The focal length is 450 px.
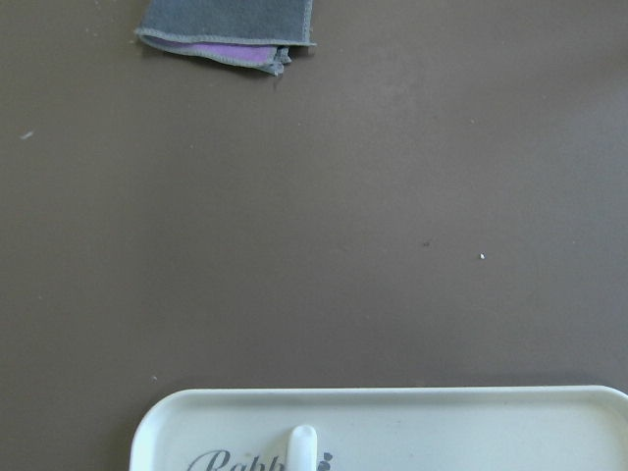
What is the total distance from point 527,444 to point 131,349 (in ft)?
0.827

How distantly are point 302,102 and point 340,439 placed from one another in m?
0.236

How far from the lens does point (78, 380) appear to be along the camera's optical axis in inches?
11.41

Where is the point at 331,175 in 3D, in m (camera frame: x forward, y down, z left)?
(0.327, -0.042, -0.011)

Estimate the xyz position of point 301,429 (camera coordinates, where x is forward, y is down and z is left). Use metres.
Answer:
(0.273, 0.117, 0.008)

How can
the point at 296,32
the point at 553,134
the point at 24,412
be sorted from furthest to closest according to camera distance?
the point at 296,32 > the point at 553,134 > the point at 24,412

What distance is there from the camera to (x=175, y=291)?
1.000ft

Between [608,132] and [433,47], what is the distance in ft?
0.473

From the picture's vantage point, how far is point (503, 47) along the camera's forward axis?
35.4 centimetres

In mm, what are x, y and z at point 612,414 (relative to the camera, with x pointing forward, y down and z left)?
(272, 109, -179)

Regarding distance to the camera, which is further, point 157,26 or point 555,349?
point 157,26

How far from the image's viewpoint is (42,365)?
0.293m

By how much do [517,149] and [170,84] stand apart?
0.870 feet

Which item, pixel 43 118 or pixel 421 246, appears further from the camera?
pixel 43 118

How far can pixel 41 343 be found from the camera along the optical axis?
0.974 ft

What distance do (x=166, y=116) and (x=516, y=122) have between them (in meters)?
0.262

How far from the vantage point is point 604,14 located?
1.185 feet

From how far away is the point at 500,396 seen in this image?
0.275 metres

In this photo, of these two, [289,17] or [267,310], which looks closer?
[267,310]

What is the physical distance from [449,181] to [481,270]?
0.067 m

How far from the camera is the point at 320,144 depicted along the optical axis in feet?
1.095

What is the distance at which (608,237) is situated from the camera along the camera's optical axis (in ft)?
1.013

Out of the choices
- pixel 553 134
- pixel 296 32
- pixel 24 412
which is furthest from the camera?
pixel 296 32
